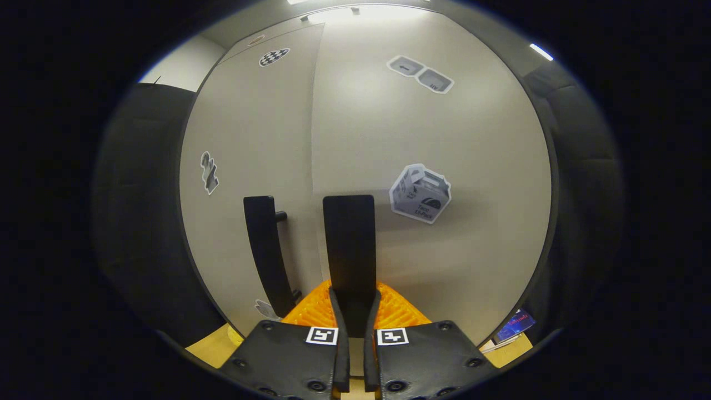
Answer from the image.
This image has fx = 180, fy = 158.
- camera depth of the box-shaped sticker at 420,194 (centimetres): 12.7
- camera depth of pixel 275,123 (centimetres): 14.2
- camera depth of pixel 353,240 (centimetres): 10.3
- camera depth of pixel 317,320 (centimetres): 7.5
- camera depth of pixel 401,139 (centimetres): 12.3
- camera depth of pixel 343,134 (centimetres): 12.9
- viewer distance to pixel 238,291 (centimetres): 18.3
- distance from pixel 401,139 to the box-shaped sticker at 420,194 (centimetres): 4.9
